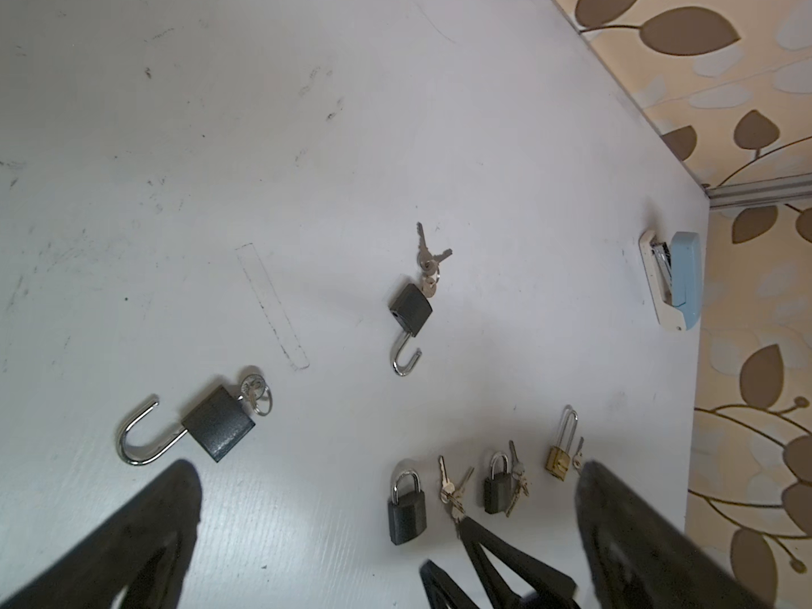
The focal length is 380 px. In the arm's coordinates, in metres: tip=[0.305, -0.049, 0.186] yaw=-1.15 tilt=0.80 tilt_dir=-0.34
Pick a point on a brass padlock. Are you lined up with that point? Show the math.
Brass padlock: pixel (558, 461)
Where the gripper would land if it went straight down: (221, 378)
Gap right in the image: about 0.352 m
Gap up in the image: about -0.121 m
Image right, in the arm's axes = (cos(yaw), sin(yaw)) = (cos(-1.15), sin(-1.15)) = (0.408, -0.913)
Image up, in the arm's axes = (-sin(yaw), cos(yaw)) = (0.913, 0.408)
Move = gap right * image right + gap up * image up = 0.352 * (0.408, -0.913) + (-0.121) * (0.913, 0.408) = (0.033, -0.371) m
Target = tip + move = (0.305, -0.049) + (0.033, -0.371) = (0.338, -0.420) m
Distance to move = sqrt(0.033^2 + (-0.371)^2) = 0.372 m
Lined up (within 0.02 m)? 0.372 >= 0.02, so no
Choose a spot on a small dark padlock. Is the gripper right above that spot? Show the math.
Small dark padlock: pixel (498, 482)
Where the gripper would land if it went straight down: (221, 378)
Gap right in the image: about 0.251 m
Gap up in the image: about -0.118 m
Image right, in the arm's axes = (cos(yaw), sin(yaw)) = (cos(-1.15), sin(-1.15)) = (0.408, -0.913)
Image up, in the arm's axes = (-sin(yaw), cos(yaw)) = (0.913, 0.408)
Move = gap right * image right + gap up * image up = 0.251 * (0.408, -0.913) + (-0.118) * (0.913, 0.408) = (-0.005, -0.277) m
Target = tip + move = (0.305, -0.049) + (-0.005, -0.277) = (0.300, -0.326) m
Distance to move = sqrt((-0.005)^2 + (-0.277)^2) = 0.277 m
Lined up (within 0.02 m)? 0.277 >= 0.02, so no
